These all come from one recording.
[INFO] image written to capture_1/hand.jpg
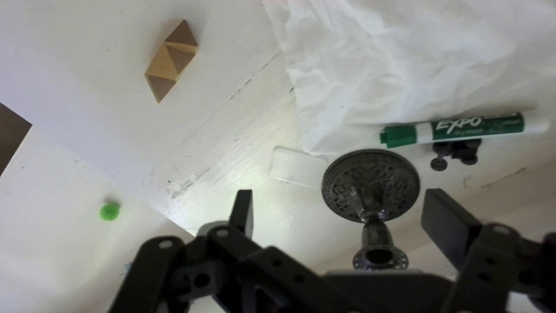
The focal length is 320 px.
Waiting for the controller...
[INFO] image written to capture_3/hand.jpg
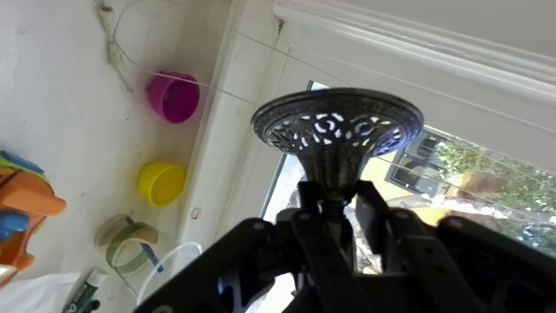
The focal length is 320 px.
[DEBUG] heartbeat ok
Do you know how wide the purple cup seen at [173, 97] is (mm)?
The estimated width of the purple cup seen at [173, 97] is 63 mm.
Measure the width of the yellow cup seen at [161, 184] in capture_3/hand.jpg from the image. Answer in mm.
A gripper closing on the yellow cup seen at [161, 184] in capture_3/hand.jpg needs an opening of about 59 mm.
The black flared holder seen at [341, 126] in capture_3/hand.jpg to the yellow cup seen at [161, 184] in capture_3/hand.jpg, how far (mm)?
The vector from the black flared holder seen at [341, 126] in capture_3/hand.jpg to the yellow cup seen at [161, 184] in capture_3/hand.jpg has a length of 337 mm.
